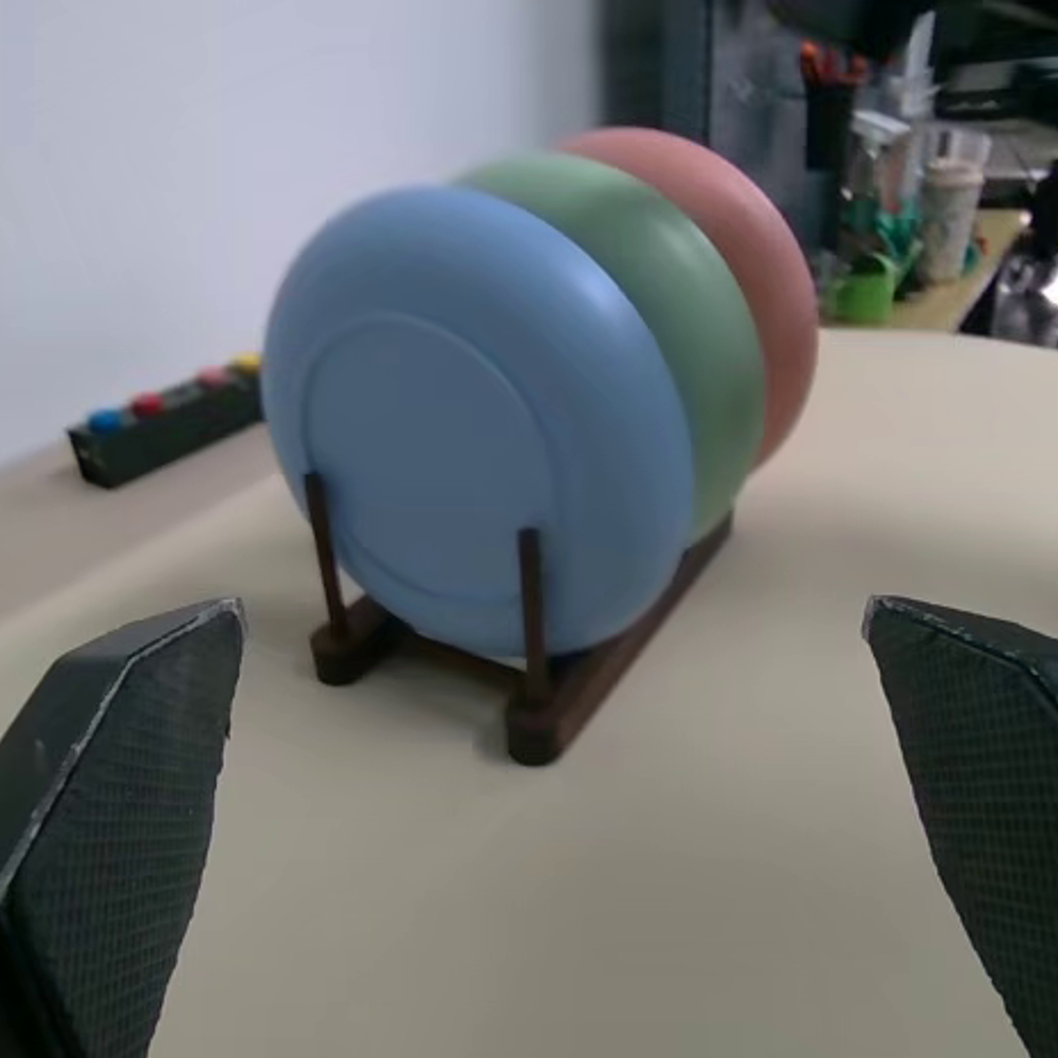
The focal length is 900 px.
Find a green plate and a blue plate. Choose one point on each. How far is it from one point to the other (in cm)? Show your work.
Green plate: pixel (646, 245), depth: about 32.7 cm
Blue plate: pixel (475, 388), depth: about 29.9 cm
Gap across the image: about 8.5 cm
Depth gap = 32.7 - 29.9 = 2.8 cm
Total distance = sqrt(gap across the image^2 + depth gap^2) = sqrt(8.5^2 + 2.8^2) = 8.9 cm
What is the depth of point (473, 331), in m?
0.289
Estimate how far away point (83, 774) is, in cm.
6.5
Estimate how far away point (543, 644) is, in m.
0.333
